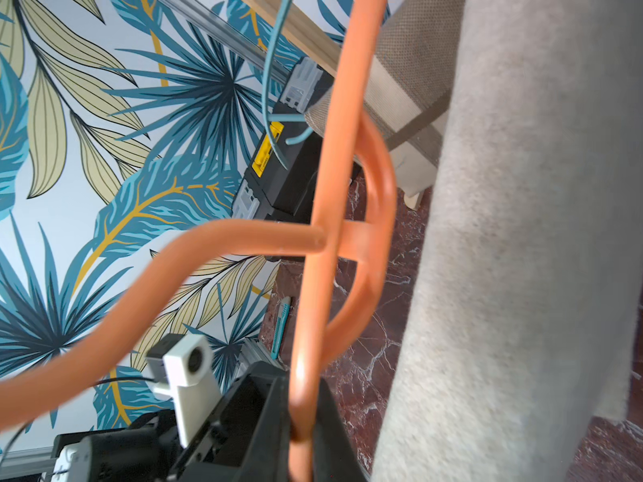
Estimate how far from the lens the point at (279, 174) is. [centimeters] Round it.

Maybe 56 cm.

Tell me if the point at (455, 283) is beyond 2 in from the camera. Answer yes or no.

Yes.

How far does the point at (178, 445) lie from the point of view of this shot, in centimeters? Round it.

It's roughly 27 cm from the lens.

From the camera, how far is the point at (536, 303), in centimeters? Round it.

Its depth is about 10 cm.

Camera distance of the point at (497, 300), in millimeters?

Depth: 107 mm.

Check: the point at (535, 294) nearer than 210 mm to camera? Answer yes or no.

Yes.

